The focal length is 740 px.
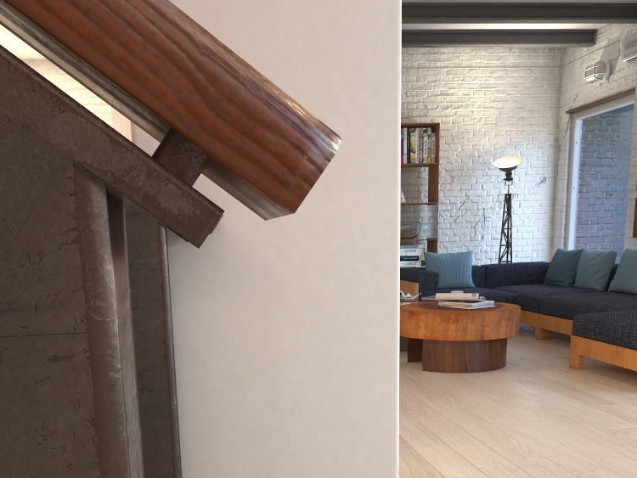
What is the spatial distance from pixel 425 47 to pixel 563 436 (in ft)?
18.7

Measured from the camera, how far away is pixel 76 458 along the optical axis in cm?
28

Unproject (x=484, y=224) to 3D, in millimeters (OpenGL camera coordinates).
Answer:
(1988, 145, -9297)

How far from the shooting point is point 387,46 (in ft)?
4.35

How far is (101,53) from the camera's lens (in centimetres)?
28

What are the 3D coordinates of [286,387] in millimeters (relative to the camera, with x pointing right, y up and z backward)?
(-55, -259, -1294)

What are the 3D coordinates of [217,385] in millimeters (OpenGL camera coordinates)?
(-177, -251, -1273)

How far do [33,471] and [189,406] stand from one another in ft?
3.32

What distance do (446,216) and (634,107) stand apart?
7.72 ft

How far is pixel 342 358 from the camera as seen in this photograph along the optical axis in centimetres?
131

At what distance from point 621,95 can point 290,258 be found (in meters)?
7.61

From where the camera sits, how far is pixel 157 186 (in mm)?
289

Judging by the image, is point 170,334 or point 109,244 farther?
point 170,334

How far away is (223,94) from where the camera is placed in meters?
0.28

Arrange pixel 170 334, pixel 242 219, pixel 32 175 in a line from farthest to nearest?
pixel 242 219 > pixel 170 334 > pixel 32 175

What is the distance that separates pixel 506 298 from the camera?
7.43 m

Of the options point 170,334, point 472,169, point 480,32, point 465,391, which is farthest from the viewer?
point 472,169

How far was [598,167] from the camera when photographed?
28.6 feet

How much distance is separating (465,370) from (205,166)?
524 centimetres

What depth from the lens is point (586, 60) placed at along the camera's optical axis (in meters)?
8.89

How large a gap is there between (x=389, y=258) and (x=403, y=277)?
6.49m

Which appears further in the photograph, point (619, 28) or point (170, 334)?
point (619, 28)

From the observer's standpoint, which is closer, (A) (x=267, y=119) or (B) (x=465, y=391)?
(A) (x=267, y=119)
